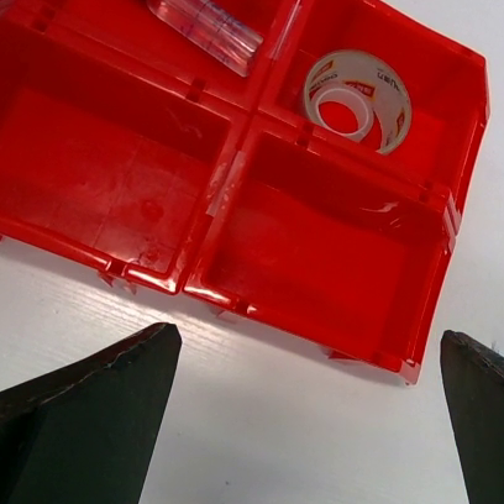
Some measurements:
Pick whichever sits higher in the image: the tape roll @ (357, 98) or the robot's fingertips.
The tape roll @ (357, 98).

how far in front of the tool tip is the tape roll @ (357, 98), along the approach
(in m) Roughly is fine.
0.28 m.

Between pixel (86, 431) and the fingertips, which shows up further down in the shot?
Pixel (86, 431).

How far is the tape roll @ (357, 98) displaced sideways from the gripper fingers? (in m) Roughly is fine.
0.03 m right.

